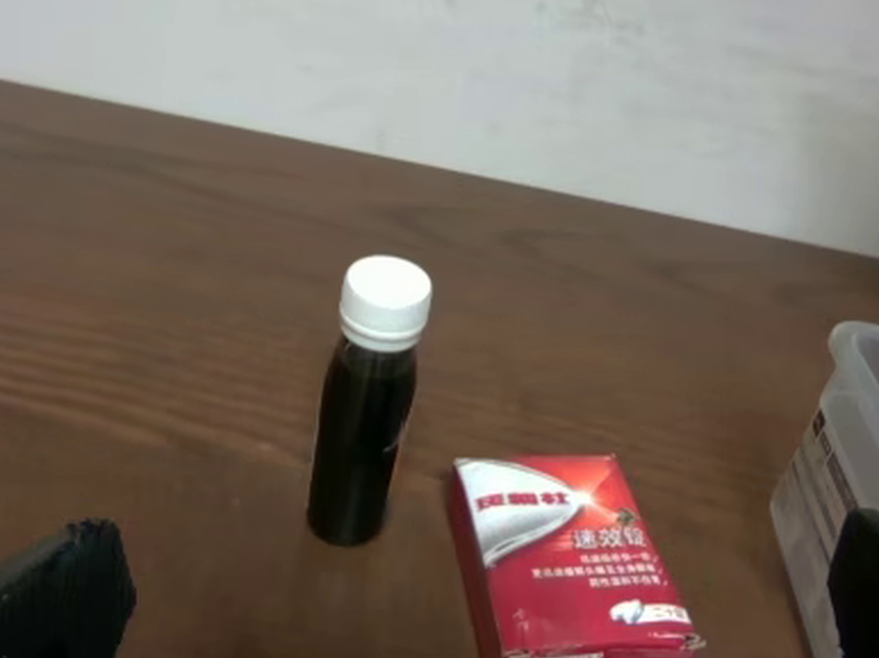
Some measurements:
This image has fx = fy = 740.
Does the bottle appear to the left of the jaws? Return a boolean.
true
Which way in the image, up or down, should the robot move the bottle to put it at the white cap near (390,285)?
up
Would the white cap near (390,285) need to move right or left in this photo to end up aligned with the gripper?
right
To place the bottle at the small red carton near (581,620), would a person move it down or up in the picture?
down
